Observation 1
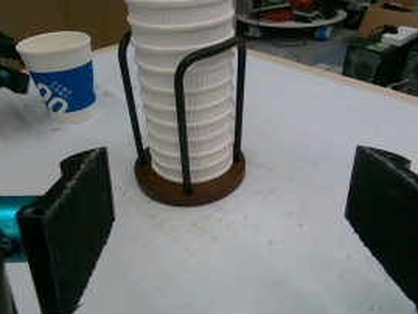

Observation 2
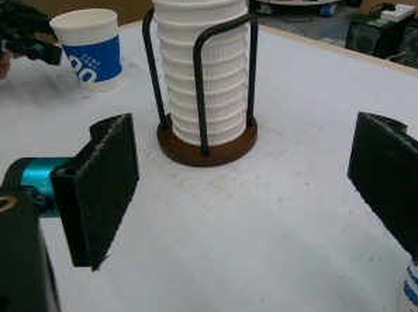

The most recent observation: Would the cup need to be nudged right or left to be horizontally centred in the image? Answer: Right.
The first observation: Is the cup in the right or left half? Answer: Left.
